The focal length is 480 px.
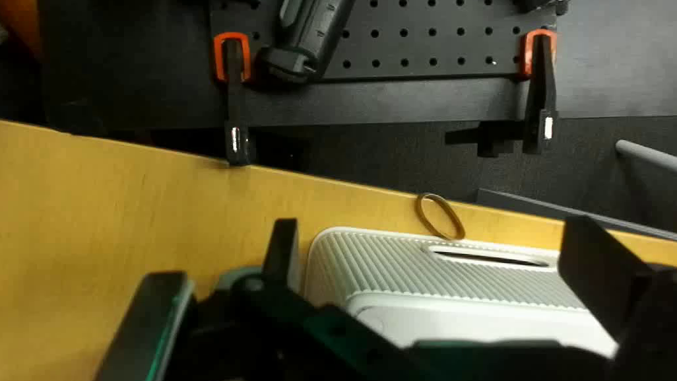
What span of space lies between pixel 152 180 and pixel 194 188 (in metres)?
0.036

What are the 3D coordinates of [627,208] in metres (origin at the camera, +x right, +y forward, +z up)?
(0.802, 1.329, -0.049)

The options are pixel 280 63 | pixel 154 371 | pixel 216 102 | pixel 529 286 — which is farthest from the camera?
pixel 216 102

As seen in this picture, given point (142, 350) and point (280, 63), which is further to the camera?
point (280, 63)

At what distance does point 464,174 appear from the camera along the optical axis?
1.269 meters

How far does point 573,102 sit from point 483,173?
0.844 meters

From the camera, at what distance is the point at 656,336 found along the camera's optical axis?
0.088 m

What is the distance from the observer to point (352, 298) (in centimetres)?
28.8

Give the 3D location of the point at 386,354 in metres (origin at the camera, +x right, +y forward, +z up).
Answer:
(0.008, 0.085, -0.029)

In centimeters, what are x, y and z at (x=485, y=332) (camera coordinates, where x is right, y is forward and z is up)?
(8.9, 29.0, -8.5)

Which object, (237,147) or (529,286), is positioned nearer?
(529,286)

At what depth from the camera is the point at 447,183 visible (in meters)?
1.267

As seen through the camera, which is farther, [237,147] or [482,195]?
[482,195]

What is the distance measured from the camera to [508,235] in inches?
17.54

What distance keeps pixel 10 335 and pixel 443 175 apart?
1.024 metres

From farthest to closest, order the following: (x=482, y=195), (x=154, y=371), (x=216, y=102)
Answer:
(x=482, y=195), (x=216, y=102), (x=154, y=371)

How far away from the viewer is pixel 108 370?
0.088 meters

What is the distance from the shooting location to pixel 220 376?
0.378 feet

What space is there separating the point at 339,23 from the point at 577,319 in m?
0.271

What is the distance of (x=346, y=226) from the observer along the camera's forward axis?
440 mm

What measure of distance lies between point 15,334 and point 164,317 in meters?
0.414

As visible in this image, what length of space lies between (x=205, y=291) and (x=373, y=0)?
0.295m

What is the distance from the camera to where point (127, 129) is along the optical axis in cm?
41.2
